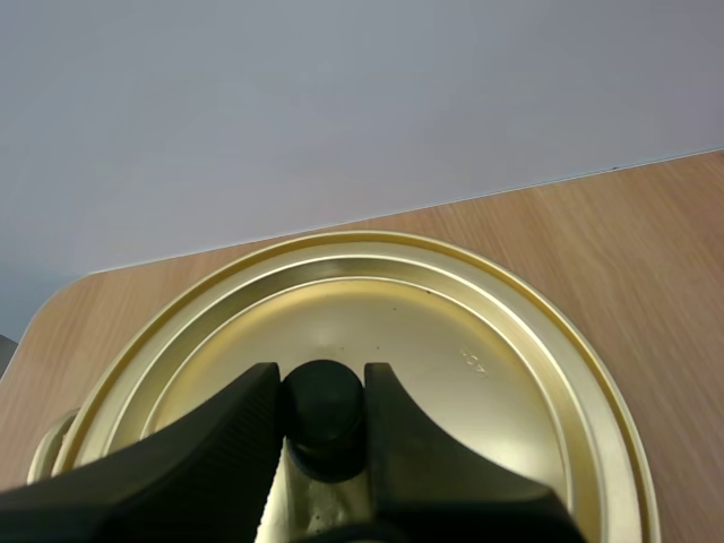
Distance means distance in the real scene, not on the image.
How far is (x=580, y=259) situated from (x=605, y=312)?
4.1cm

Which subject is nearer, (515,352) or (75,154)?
(515,352)

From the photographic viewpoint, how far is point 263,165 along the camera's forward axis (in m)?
0.304

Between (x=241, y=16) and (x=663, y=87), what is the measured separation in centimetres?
25.7

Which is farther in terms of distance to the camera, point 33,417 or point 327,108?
point 33,417

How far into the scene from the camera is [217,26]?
0.229m

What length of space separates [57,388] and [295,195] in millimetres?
224

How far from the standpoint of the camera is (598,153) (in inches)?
12.30

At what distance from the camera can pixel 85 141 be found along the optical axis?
10.98 inches

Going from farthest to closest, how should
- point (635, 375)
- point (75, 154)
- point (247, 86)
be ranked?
point (75, 154), point (247, 86), point (635, 375)

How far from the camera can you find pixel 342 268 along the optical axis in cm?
17.8

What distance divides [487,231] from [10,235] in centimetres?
36.5

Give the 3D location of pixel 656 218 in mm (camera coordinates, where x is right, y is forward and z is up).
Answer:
(190, 289, 34)

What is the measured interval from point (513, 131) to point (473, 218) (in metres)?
0.066

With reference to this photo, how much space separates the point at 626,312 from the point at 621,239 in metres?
0.057

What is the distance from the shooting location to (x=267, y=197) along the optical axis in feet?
1.073

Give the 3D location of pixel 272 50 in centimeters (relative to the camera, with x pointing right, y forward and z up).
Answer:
(-5.4, 24.1, 12.2)

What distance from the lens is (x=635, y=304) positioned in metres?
0.255

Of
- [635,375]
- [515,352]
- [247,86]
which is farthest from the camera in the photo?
[247,86]

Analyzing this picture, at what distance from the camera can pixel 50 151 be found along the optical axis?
282mm

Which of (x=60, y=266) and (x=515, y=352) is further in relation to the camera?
(x=60, y=266)

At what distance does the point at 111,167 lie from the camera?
0.296 meters

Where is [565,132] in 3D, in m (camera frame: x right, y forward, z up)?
(0.132, 0.297, 0.094)
